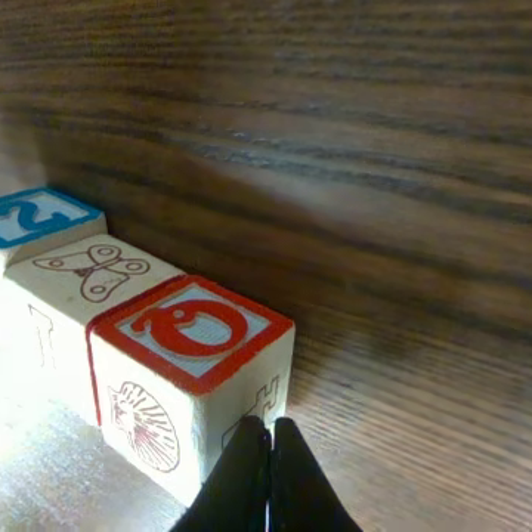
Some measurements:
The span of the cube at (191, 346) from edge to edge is 1.7 inches.
